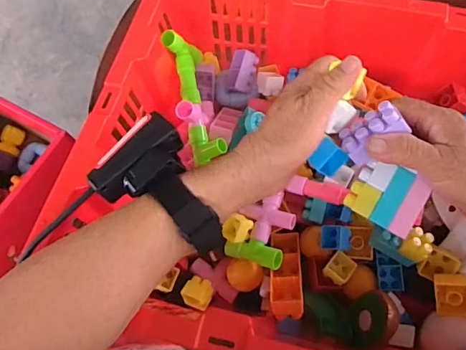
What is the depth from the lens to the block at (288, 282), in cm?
43.1
